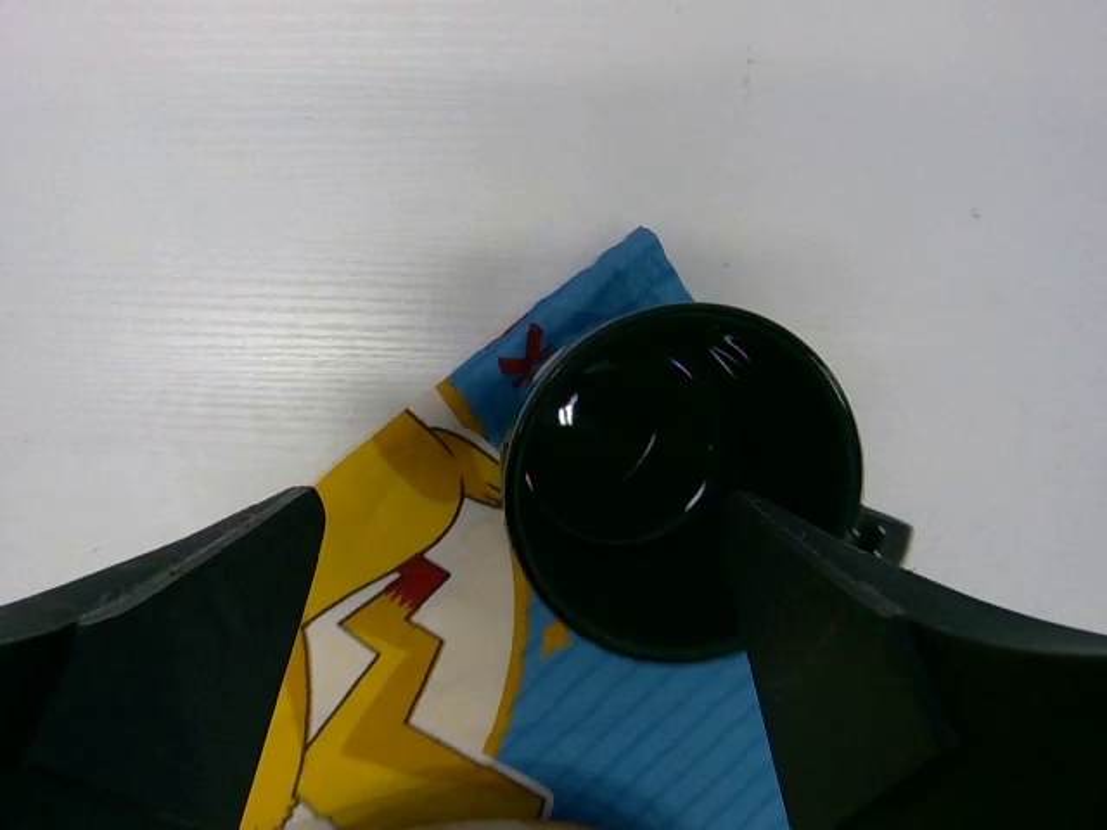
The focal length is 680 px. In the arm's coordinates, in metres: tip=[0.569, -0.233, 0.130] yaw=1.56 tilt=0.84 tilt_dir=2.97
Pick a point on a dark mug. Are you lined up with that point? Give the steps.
Dark mug: pixel (678, 407)
Spot straight below the gripper: (515, 495)
Gap right in the picture ≈ 0.059 m
Gap up in the picture ≈ 0.019 m
Picture right, in the arm's axes = (cos(yaw), sin(yaw)) = (cos(1.56), sin(1.56)) = (0.011, 1.000)
Picture up, in the arm's axes = (-sin(yaw), cos(yaw)) = (-1.000, 0.011)
Move = gap right × picture right + gap up × picture up = 0.059 × (0.011, 1.000) + 0.019 × (-1.000, 0.011) = (-0.018, 0.059) m
New position = tip + move = (0.569, -0.233) + (-0.018, 0.059) = (0.551, -0.174) m
Length of the move = √((-0.018)² + 0.059²) = 0.062 m
Lined up (within 0.02 m)? 0.062 ≥ 0.02, so no
